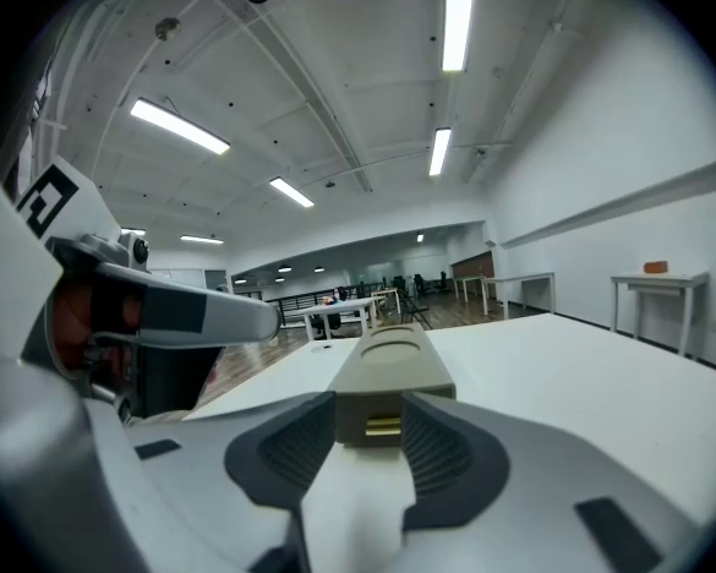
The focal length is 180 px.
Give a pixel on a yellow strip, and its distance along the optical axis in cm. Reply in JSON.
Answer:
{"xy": [383, 423], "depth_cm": 13.1}

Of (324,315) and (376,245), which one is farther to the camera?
(376,245)

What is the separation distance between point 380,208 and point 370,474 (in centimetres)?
475.0

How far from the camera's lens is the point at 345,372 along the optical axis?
186 millimetres

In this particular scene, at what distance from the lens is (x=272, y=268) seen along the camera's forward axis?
5477 mm

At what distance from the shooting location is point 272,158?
2.952 meters

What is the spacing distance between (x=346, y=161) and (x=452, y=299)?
4.838 metres

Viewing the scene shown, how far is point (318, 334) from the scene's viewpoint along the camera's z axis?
3280mm

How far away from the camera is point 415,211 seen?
13.652ft

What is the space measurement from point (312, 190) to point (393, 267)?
10.242ft

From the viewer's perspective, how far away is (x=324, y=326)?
2.669m

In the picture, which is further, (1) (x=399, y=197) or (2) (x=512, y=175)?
(1) (x=399, y=197)

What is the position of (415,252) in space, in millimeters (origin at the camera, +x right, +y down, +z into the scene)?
(1759, -1051, 5523)

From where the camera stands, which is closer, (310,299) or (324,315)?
(324,315)

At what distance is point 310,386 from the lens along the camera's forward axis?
0.300 m

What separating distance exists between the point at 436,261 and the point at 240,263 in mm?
6160

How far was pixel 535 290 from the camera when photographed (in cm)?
253.6

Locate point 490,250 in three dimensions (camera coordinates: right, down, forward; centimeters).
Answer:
(331.2, -96.7, 404.0)
